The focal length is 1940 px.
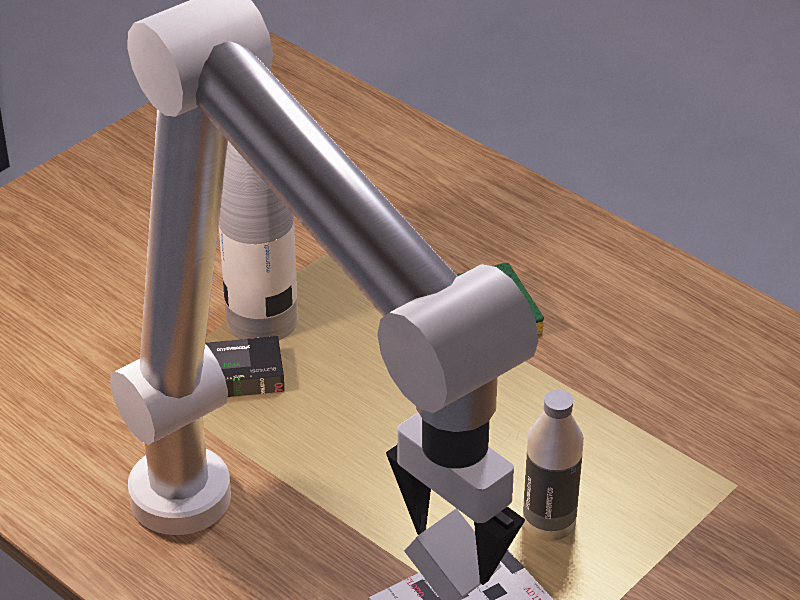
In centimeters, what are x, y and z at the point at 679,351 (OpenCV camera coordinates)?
(33.5, 6.2, 232.4)

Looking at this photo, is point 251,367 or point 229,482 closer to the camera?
point 229,482

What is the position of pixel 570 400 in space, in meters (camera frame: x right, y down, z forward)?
(0.176, 0.104, 1.996)

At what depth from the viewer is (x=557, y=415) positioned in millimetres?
1991

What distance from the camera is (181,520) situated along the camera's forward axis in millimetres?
2081

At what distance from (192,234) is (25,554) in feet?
1.620

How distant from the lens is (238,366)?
7.425 ft

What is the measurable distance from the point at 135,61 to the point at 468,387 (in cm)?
42.5

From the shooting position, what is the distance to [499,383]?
228.1 centimetres

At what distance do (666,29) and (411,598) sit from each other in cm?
248.6

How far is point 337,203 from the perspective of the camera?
5.007 ft

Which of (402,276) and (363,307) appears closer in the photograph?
(402,276)

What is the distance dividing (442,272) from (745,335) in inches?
36.83

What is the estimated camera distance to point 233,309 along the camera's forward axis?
91.03 inches

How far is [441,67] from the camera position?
4134mm

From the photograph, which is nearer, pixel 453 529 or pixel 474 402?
pixel 474 402

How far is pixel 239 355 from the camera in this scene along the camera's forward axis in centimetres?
227.7

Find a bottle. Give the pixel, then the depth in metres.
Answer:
(256, 255), 2.241 metres
